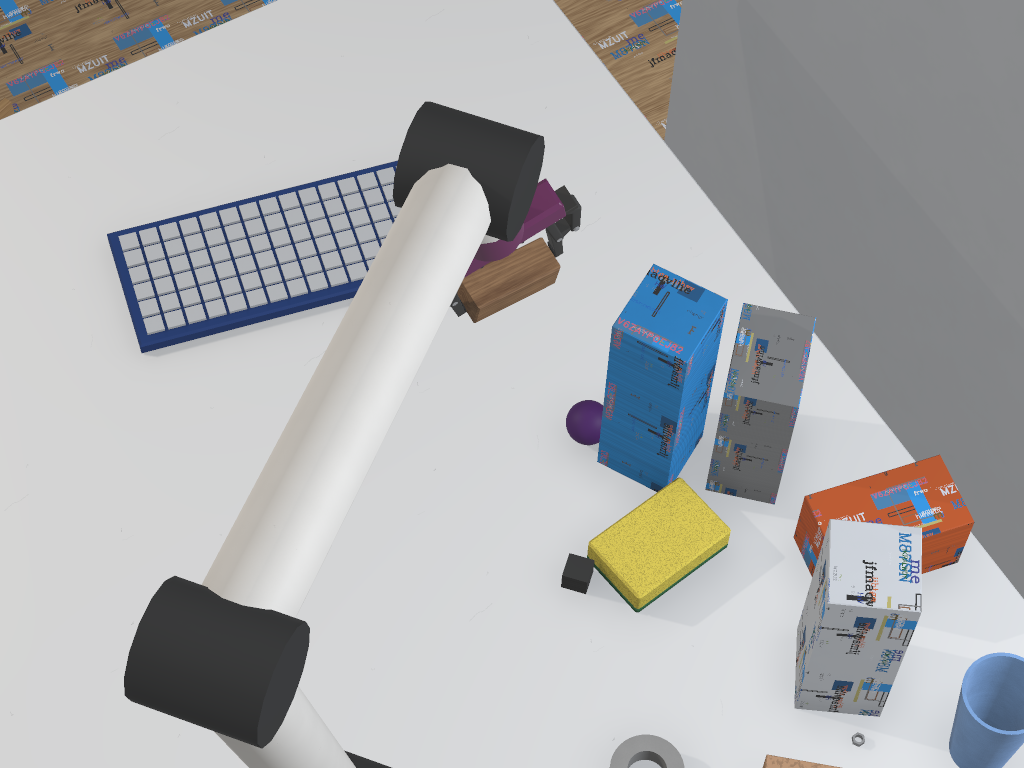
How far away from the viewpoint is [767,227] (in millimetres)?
2783

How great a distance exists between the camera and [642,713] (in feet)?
6.24

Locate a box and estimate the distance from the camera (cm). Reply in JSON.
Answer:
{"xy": [660, 378], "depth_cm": 186.0}

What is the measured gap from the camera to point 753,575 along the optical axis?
1.97 m

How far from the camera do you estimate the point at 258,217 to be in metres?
2.14

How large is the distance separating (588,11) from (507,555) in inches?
63.62

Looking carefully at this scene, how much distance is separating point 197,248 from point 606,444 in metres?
0.43

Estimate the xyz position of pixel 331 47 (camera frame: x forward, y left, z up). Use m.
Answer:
(2.262, 0.177, 0.330)

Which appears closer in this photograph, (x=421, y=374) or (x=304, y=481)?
(x=304, y=481)

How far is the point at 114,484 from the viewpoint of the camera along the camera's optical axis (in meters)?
2.00

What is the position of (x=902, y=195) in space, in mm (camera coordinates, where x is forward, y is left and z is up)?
(2447, -414, 200)

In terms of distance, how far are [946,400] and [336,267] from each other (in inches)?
31.50

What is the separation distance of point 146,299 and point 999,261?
0.86 meters

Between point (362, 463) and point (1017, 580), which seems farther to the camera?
point (1017, 580)

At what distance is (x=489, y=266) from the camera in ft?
5.69

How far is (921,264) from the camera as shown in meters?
2.48

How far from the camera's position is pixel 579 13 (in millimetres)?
3425

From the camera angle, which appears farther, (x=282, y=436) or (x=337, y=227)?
(x=337, y=227)
